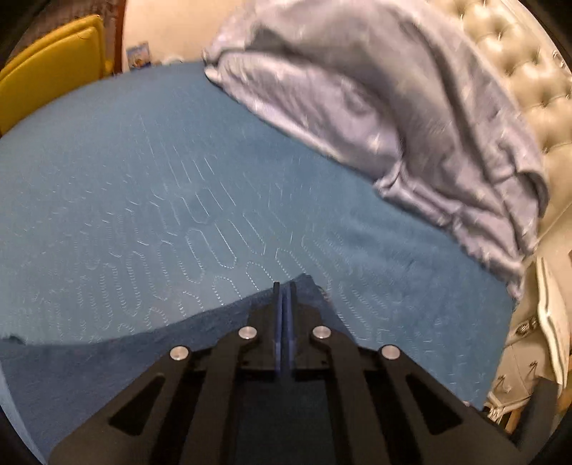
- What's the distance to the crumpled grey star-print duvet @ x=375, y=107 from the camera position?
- 12.0 in
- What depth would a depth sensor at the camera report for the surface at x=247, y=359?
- 2.7 in
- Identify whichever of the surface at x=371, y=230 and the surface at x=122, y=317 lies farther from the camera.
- The surface at x=371, y=230
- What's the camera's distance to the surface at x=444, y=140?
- 10.3 in
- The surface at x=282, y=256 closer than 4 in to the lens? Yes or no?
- No
